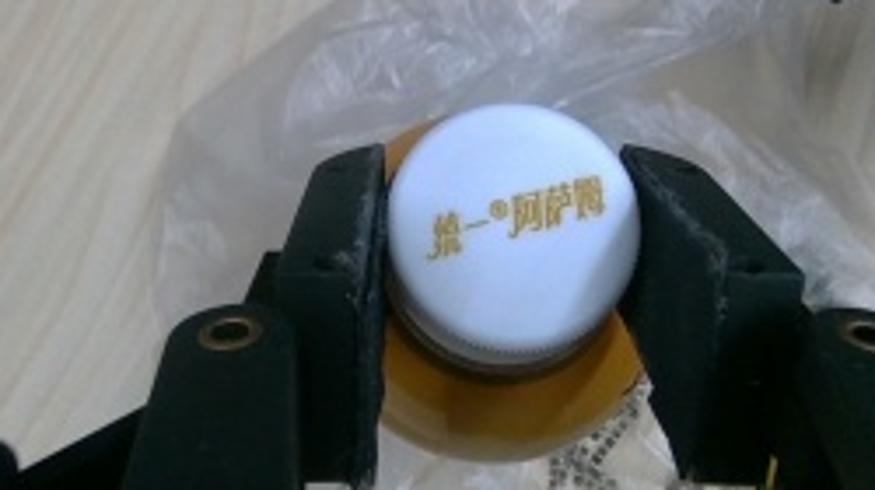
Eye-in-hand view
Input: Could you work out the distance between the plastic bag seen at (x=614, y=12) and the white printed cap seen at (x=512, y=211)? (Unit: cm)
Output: 19.3 cm
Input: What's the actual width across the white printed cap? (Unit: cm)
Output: 3.0 cm
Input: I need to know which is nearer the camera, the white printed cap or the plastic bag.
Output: The white printed cap
